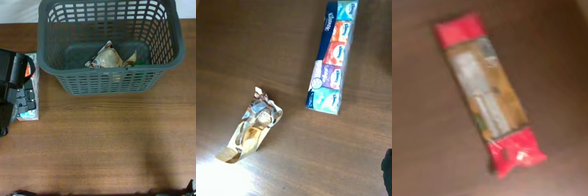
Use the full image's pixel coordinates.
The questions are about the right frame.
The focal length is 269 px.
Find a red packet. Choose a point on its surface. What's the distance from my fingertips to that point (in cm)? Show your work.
Where the fingertips would meet: pixel (474, 176), depth ~ 9.5 cm
Red packet: pixel (490, 105), depth ~ 46.1 cm
Ahead = object depth - fingertip depth = 46.1 - 9.5 = 36.6 cm
Right of the fingertips ~ 2.6 cm
Down from the fingertips ~ 1.3 cm
Total distance = sqrt(ahead**2 + right**2 + down**2) = sqrt(36.6**2 + 2.6**2 + 1.3**2) = 36.7 cm
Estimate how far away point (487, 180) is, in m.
0.461
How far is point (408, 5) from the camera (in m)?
0.528
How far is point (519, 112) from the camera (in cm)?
47.2
